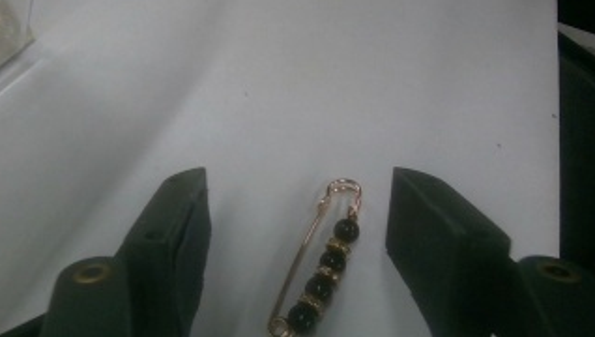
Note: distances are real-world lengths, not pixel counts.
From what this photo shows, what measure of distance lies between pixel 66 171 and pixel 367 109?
0.368 feet

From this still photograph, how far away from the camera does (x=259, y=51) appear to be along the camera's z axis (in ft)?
0.560

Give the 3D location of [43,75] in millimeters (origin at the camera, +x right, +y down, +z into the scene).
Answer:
(-92, -34, 140)

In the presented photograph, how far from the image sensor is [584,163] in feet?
0.936

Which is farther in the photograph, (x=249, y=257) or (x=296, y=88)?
(x=296, y=88)

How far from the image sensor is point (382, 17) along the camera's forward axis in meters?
0.203

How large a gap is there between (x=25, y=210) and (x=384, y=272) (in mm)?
110

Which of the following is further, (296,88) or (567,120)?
(567,120)

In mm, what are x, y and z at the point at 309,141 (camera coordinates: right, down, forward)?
(4, -10, 150)

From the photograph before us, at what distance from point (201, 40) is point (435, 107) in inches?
3.98

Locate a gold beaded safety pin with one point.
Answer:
(317, 268)

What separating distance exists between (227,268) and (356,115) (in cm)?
8.0

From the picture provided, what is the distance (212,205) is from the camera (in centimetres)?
12.7

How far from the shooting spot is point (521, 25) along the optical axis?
8.80 inches

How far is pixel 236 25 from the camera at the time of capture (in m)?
0.177

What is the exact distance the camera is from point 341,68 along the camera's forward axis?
0.576ft

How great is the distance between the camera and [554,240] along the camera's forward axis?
0.149m

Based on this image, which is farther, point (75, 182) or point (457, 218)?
point (75, 182)
